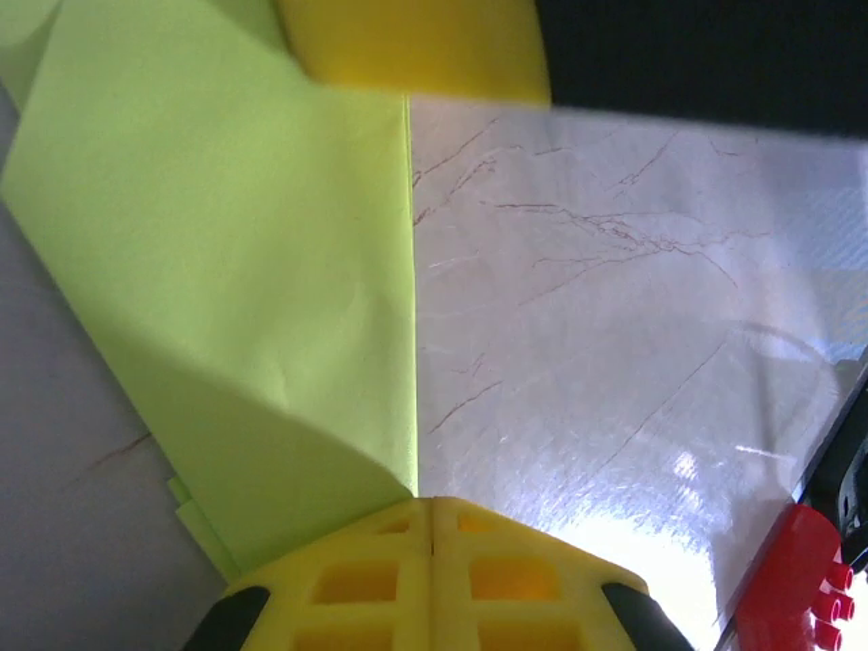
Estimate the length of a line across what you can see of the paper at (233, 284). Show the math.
Actual span ≈ 4.9 cm
Endpoints: (62, 287), (413, 281)
Span in pixels = √((413 − 62)² + (287 − 281)²) = 351 px
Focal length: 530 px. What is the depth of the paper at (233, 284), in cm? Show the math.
Distance from the camera = focal length × actual span ÷ span in pixels = 530 × 4.9 ÷ 351 = 7.4 cm
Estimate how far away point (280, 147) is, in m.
0.07
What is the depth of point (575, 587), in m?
0.06
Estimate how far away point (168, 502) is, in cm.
6.9
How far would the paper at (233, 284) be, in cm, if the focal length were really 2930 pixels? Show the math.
Distance from the camera = focal length × actual span ÷ span in pixels = 2930 × 4.9 ÷ 351 = 40.9 cm
